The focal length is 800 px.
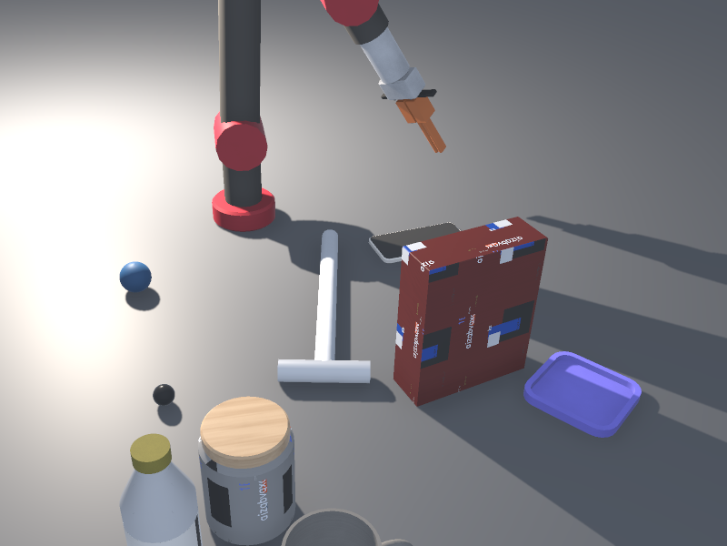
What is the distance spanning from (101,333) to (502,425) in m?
0.52

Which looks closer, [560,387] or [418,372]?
[418,372]

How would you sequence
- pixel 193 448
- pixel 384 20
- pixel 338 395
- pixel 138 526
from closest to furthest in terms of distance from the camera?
pixel 138 526
pixel 193 448
pixel 338 395
pixel 384 20

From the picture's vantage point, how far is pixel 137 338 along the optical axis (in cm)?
101.9

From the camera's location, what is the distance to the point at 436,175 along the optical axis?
1.44 meters

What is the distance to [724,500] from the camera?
826mm

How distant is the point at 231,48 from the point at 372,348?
18.28 inches

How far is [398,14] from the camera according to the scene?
2319 mm

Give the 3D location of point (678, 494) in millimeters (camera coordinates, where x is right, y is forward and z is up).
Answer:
(329, 831, -231)

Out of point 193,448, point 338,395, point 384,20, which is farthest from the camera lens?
point 384,20

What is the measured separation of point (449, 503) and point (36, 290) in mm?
647

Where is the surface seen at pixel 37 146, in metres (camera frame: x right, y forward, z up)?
(-0.609, 1.487, 0.235)

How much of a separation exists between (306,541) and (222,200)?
69.2 centimetres

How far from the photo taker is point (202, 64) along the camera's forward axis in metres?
1.90

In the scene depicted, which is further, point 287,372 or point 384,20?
point 384,20

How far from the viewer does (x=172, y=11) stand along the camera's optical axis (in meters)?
2.27

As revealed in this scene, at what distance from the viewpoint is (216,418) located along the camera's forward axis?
73.6 cm

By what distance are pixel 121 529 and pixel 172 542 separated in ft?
0.54

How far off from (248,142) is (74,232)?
313mm

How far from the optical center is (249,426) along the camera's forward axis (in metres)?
0.73

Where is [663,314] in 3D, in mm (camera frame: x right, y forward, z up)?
(416, 1102, -57)

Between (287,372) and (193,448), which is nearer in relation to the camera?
(193,448)

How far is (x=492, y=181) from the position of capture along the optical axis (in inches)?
56.23
